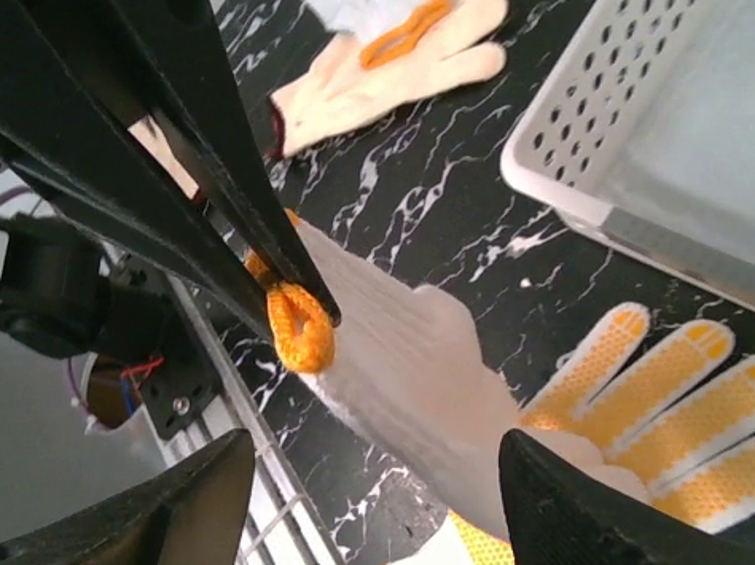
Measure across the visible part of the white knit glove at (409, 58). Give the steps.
True size ≈ 20.1 cm
Endpoints: (273, 122), (506, 14)
Size in the image = sqrt((506 - 273)^2 + (122 - 14)^2) = 257 px
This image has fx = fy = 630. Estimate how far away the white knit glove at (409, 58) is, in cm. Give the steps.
Depth = focal length * true size / size in the image = 630 * 20.1 / 257 = 49.3 cm
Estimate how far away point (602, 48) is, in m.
0.30
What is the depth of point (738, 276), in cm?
22.9
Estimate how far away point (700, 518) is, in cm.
28.0
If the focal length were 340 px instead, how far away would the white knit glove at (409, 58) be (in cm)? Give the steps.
Depth = focal length * true size / size in the image = 340 * 20.1 / 257 = 26.6 cm
